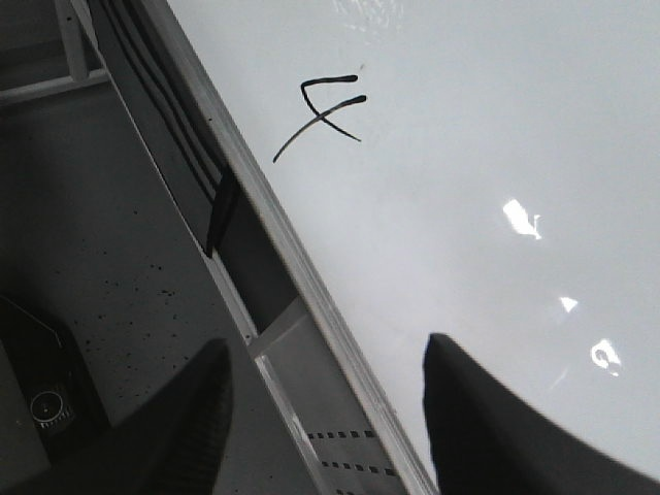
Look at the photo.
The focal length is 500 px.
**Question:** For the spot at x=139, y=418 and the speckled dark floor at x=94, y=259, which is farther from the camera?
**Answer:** the speckled dark floor at x=94, y=259

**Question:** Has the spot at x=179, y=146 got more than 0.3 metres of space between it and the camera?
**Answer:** yes

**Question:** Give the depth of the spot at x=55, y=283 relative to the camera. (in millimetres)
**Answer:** approximately 1053 millimetres

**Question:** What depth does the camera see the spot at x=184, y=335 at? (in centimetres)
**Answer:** approximately 109.5 centimetres

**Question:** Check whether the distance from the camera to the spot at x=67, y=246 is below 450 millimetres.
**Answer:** no

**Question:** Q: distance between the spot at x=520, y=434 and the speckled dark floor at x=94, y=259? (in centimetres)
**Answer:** approximately 115.7 centimetres

